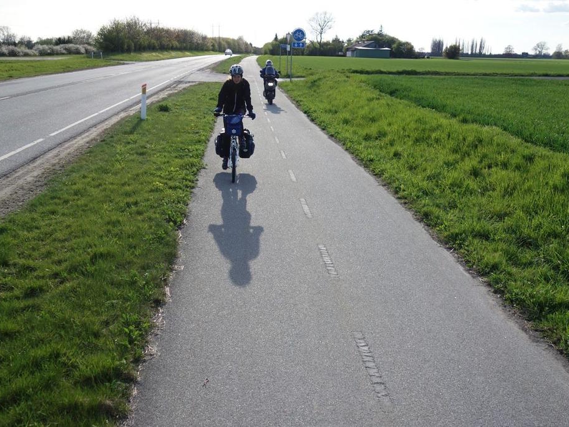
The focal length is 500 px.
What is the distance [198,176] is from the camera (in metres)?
9.51

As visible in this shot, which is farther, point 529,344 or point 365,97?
point 365,97

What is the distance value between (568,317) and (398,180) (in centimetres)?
534

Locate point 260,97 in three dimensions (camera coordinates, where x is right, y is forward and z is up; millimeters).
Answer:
(-1222, 25135, 5900)

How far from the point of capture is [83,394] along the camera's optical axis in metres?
3.21

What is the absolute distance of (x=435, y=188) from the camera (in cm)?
903

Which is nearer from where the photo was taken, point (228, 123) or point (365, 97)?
point (228, 123)

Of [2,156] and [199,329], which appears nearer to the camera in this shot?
[199,329]

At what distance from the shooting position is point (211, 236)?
21.4ft

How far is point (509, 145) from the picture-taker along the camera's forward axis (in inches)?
434

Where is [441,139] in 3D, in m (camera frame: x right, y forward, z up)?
(3.95, 12.59, 1.86)

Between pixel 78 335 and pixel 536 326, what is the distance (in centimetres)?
401

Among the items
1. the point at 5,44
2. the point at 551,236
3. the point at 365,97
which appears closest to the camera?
the point at 551,236

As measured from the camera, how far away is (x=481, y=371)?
12.8 ft

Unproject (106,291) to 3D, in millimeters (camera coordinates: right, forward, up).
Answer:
(-1667, 4625, -729)

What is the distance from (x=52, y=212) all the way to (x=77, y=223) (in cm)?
73

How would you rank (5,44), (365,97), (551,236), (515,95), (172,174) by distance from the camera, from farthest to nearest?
1. (5,44)
2. (515,95)
3. (365,97)
4. (172,174)
5. (551,236)

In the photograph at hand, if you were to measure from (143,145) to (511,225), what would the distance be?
8.07 m

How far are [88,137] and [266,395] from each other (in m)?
10.7

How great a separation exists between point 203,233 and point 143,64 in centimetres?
5270

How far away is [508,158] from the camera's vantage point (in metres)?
10.1

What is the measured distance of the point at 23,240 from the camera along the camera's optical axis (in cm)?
577

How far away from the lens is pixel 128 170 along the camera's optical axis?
9.26 meters
